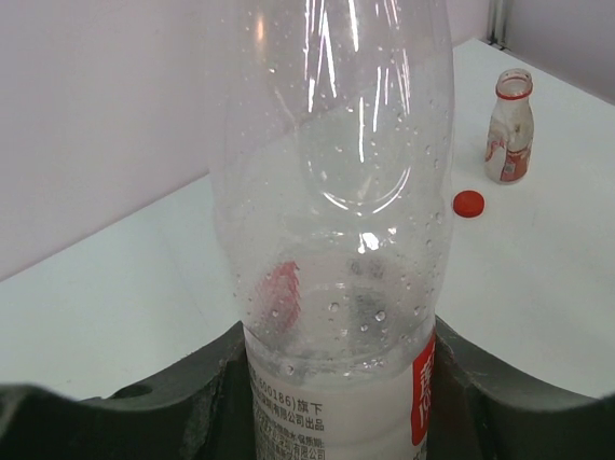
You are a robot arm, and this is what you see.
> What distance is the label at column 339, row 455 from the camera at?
91 millimetres.
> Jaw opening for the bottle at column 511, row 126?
55 millimetres.
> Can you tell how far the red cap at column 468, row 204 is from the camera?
554 millimetres.
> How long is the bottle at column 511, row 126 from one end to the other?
143 millimetres.
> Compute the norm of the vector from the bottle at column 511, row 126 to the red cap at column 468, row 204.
107 millimetres.
